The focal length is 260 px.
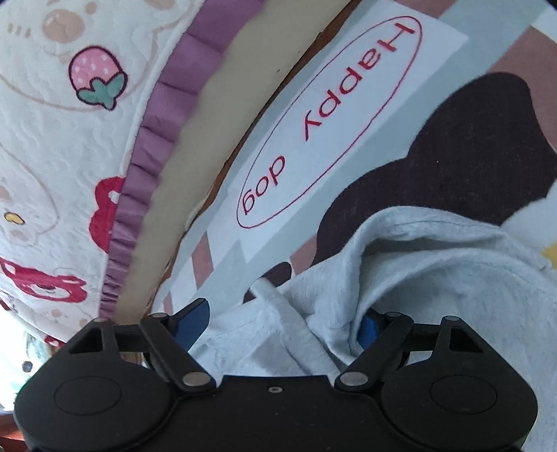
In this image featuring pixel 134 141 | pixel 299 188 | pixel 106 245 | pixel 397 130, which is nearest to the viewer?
pixel 397 130

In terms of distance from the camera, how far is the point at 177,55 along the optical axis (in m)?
0.201

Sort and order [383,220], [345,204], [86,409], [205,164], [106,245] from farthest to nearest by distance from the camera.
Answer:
1. [106,245]
2. [205,164]
3. [345,204]
4. [383,220]
5. [86,409]

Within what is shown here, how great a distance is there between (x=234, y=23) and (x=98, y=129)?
18.4 cm

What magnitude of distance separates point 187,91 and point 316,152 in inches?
5.93

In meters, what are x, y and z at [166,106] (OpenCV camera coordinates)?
(-0.117, -0.128, 0.242)

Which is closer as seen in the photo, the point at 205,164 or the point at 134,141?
the point at 134,141

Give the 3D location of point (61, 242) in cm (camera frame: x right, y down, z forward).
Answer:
(-38.2, 2.3, 35.1)

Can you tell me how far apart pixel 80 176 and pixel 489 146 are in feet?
1.337

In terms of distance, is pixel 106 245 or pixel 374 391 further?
pixel 106 245

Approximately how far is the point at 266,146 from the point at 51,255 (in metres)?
0.449

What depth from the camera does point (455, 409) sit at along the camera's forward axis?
37 mm

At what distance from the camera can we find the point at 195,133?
0.953ft

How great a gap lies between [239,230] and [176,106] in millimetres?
157

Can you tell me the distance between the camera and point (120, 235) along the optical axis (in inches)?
15.48

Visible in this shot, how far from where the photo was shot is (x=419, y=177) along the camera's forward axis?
14.0 centimetres

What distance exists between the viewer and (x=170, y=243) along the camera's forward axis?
45.7 cm

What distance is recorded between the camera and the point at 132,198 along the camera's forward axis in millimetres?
339

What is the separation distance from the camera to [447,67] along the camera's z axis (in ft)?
0.399

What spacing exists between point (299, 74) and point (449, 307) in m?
0.252

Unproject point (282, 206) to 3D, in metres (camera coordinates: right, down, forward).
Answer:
(0.004, -0.017, 0.242)

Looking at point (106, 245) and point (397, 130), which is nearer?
point (397, 130)

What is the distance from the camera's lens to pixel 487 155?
4.10 inches
